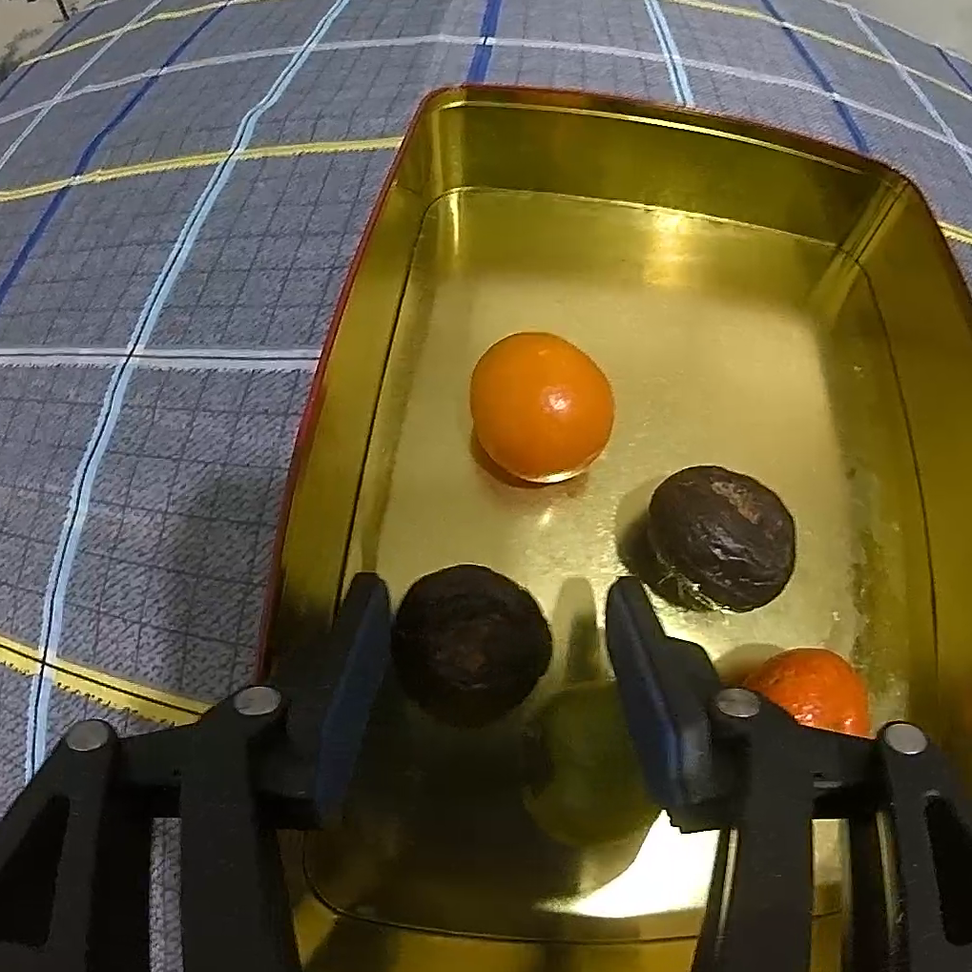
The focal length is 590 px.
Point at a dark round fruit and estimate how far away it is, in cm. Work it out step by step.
Location: (470, 642)
Endpoints: (402, 599), (533, 690)
Apparent size = √((533 − 402)² + (690 − 599)²) = 160 px
True size ≈ 3.5 cm
Distance = focal length × true size / apparent size = 590 × 3.5 / 160 = 12.9 cm
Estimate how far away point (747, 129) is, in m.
0.163
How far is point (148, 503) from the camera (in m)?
0.154
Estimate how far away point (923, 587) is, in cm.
14.2
